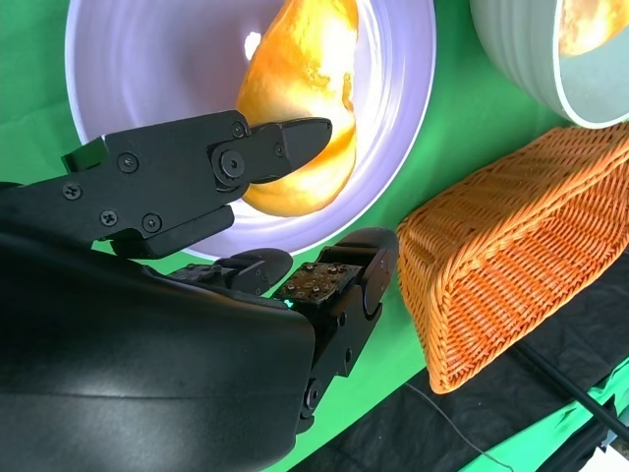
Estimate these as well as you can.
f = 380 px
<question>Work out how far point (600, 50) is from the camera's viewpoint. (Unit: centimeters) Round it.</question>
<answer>27 centimeters</answer>
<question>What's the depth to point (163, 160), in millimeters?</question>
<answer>95 millimeters</answer>
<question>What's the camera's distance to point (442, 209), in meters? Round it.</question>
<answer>0.32 meters</answer>
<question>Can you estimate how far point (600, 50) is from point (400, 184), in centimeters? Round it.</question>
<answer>17 centimeters</answer>
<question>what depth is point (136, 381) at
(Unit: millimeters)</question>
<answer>67 millimeters</answer>
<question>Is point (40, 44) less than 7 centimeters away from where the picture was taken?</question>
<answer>no</answer>
